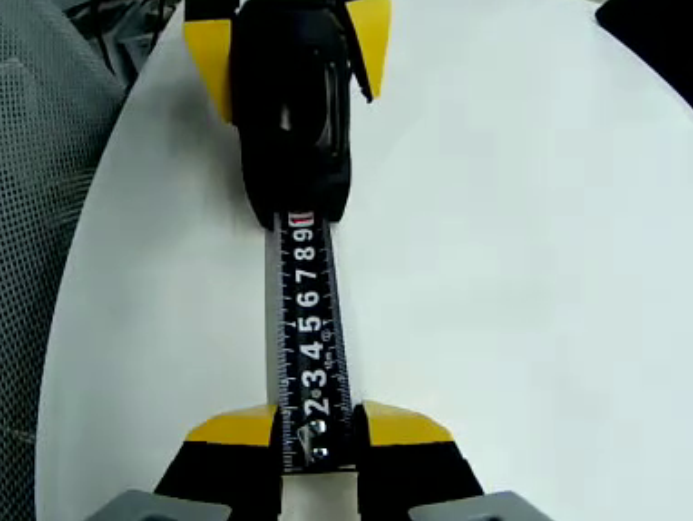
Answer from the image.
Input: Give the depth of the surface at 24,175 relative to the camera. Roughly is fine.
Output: about 15 cm
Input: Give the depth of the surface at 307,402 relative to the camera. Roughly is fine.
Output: about 12 cm
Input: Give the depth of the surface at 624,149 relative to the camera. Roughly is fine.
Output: about 22 cm
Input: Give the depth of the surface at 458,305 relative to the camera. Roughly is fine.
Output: about 15 cm
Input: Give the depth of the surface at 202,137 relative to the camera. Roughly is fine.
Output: about 20 cm
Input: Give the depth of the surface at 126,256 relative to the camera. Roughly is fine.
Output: about 16 cm
